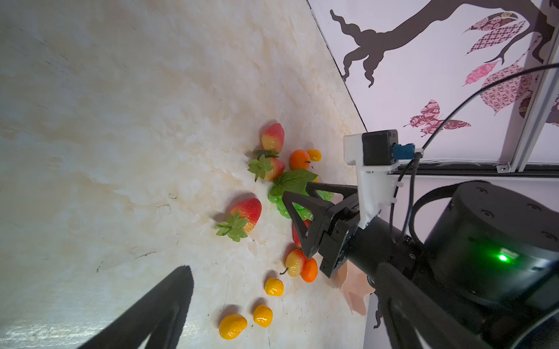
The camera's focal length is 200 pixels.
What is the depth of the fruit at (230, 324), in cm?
25.7
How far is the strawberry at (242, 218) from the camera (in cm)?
26.4
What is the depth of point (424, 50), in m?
0.504
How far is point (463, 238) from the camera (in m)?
0.132
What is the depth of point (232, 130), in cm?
27.8
